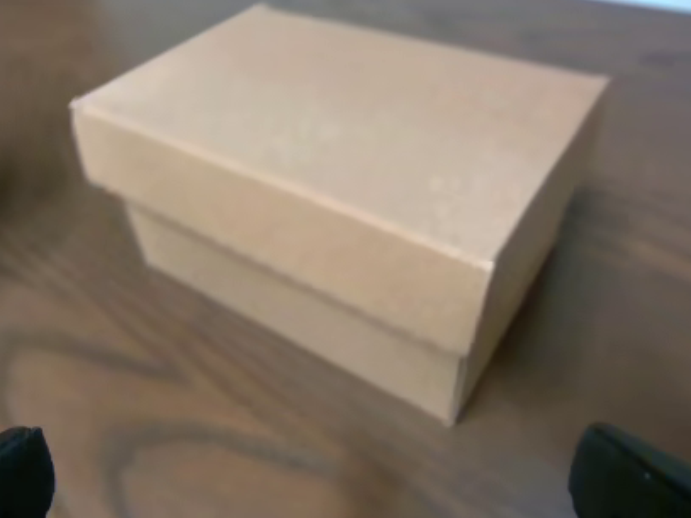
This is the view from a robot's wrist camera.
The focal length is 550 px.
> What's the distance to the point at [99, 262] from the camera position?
approximately 31.7 cm
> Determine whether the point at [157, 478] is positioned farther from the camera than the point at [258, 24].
no
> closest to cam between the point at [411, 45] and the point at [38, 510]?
the point at [38, 510]
